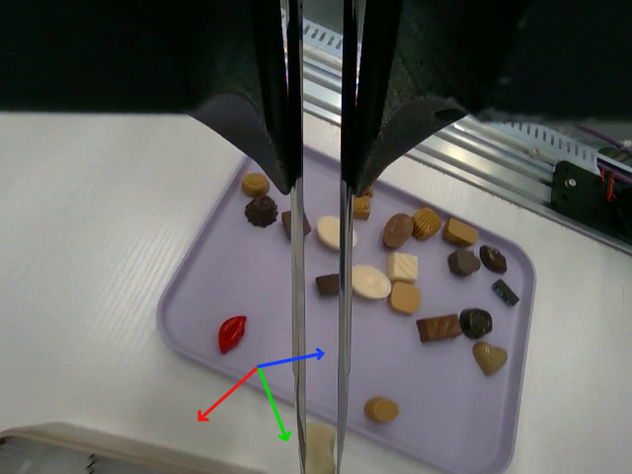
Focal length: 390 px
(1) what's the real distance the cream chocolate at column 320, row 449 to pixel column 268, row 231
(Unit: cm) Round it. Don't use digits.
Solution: Twenty centimetres.
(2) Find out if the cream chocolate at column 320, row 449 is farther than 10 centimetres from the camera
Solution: Yep.
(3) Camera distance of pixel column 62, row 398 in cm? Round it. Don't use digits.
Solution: Twenty-seven centimetres.
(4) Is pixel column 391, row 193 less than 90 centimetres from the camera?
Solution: Yep.
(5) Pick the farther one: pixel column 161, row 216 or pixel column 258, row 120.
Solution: Pixel column 161, row 216.
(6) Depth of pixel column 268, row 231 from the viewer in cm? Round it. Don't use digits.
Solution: Thirty-five centimetres.
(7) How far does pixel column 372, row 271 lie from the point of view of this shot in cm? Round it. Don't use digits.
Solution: Thirty-four centimetres.
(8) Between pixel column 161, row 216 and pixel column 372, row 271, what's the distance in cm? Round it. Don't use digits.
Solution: Nineteen centimetres.
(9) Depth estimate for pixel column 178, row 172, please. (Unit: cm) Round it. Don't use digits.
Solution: Thirty-five centimetres.
